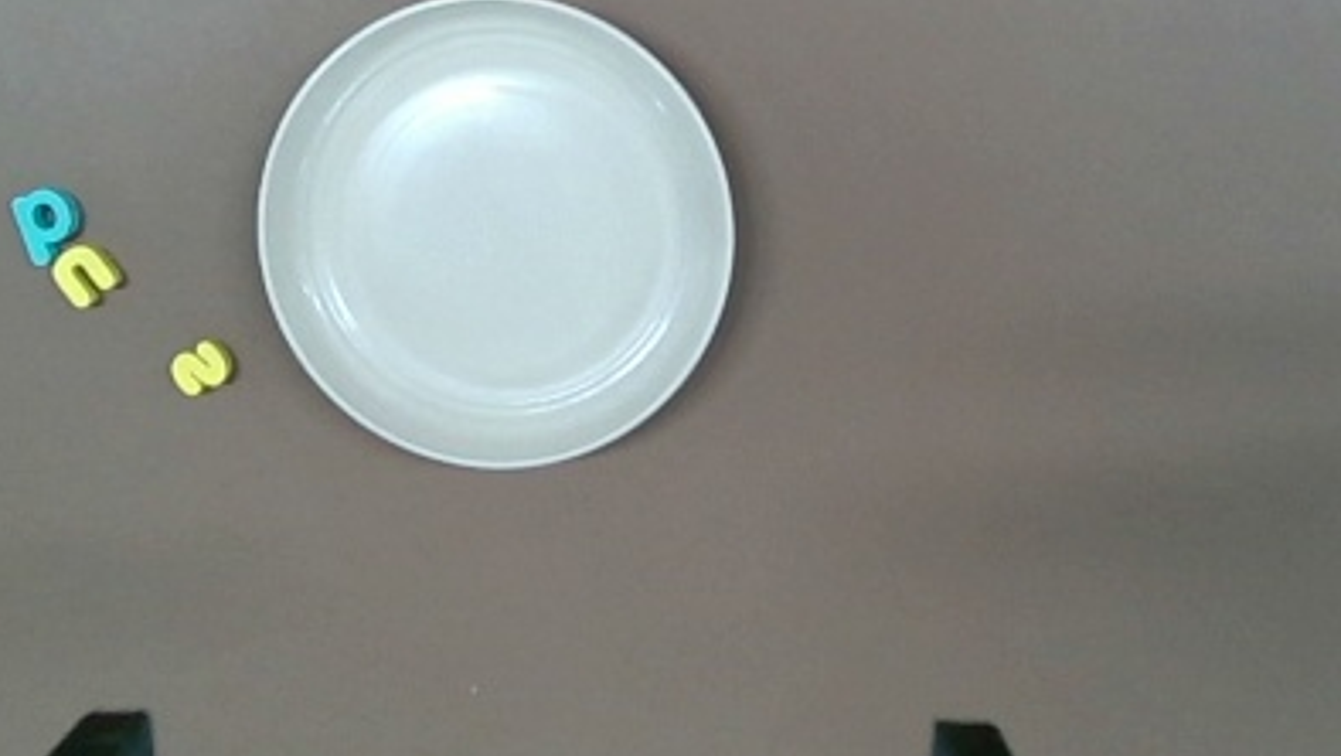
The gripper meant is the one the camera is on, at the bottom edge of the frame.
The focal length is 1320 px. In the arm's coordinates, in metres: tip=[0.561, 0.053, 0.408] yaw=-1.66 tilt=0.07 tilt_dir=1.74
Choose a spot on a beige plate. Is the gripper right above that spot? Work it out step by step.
Beige plate: at (498, 236)
Where the gripper would land: (668, 286)
Error right in the image ≈ -0.073 m
Error up in the image ≈ 0.021 m
Image right, in the arm's axes = (cos(yaw), sin(yaw)) = (cos(-1.66), sin(-1.66)) = (-0.089, -0.996)
Image up, in the arm's axes = (-sin(yaw), cos(yaw)) = (0.996, -0.089)
Move = error right × image right + error up × image up = -0.073 × (-0.089, -0.996) + 0.021 × (0.996, -0.089) = (0.027, 0.071) m
Target = tip + move = (0.561, 0.053) + (0.027, 0.071) = (0.588, 0.124) m
Distance to move = √(0.027² + 0.071²) = 0.076 m
Lined up (within 0.02 m)? 0.076 ≥ 0.02, so no
